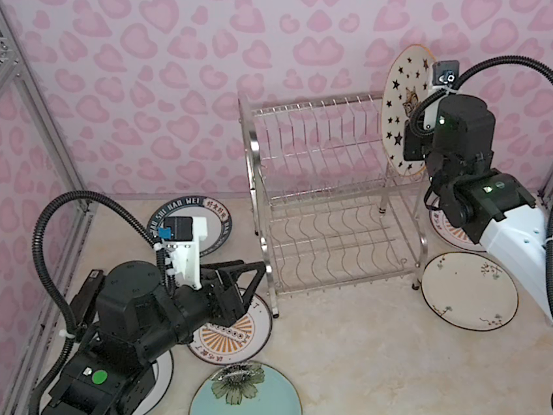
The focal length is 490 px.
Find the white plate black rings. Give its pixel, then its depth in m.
(164, 368), 0.931 m
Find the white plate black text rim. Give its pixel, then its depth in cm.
(218, 219), 117.2 cm
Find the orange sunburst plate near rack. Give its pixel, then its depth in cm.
(214, 343), 96.7 cm
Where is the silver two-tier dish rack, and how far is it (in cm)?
(335, 206), 113.9 cm
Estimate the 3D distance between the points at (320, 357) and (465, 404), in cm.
27.9
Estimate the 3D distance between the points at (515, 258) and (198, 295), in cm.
37.3
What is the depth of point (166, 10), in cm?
92.1
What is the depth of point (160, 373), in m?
0.924
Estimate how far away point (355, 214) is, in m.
1.127
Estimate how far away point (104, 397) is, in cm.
49.0
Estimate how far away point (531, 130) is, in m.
1.126
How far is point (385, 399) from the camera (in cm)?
89.9
